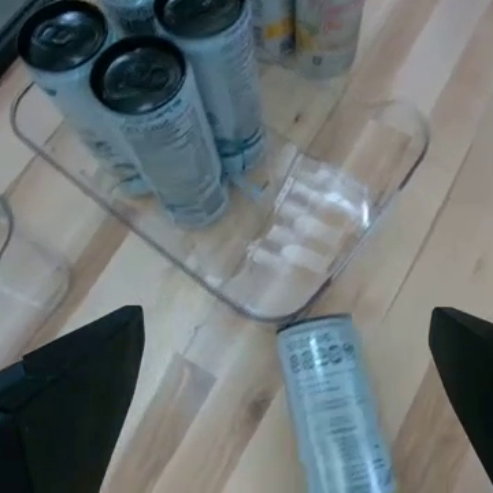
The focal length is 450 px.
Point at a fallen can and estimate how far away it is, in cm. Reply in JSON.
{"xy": [332, 397], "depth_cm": 28.2}
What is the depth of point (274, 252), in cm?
37.0
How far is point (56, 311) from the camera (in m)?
0.372
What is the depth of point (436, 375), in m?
0.326
